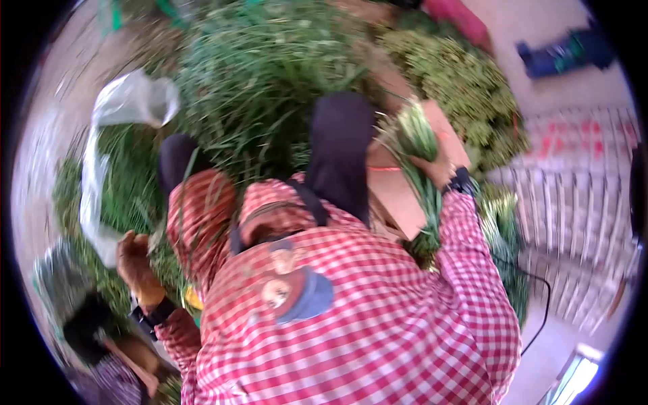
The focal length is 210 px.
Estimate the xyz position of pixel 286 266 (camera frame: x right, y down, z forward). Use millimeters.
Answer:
(-48, 79, 219)

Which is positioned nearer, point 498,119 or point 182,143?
point 182,143

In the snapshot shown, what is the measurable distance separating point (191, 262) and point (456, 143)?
82.3cm

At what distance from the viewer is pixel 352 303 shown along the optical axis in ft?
0.544

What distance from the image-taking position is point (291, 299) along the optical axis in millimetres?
179

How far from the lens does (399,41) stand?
0.684 metres

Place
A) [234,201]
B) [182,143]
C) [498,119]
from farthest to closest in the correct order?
1. [498,119]
2. [234,201]
3. [182,143]

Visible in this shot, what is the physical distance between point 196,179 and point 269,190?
5.78 inches

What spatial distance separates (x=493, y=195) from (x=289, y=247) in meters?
0.963

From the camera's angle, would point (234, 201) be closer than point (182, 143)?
No

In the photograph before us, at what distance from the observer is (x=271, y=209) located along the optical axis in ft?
1.001

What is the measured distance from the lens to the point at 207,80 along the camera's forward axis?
41.4cm

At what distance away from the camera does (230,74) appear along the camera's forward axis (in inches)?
15.52

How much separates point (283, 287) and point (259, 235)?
127 mm

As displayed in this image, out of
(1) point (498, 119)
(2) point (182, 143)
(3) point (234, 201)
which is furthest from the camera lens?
(1) point (498, 119)

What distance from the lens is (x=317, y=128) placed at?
13.80 inches

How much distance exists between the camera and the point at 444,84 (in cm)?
70.4

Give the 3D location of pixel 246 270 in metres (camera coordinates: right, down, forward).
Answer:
(-0.095, 0.086, 0.216)

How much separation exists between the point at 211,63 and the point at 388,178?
57.9 centimetres

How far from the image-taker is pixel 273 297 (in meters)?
0.184

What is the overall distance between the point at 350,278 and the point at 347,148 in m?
0.217

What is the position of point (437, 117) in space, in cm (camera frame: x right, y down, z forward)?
(33.7, -24.3, 55.9)
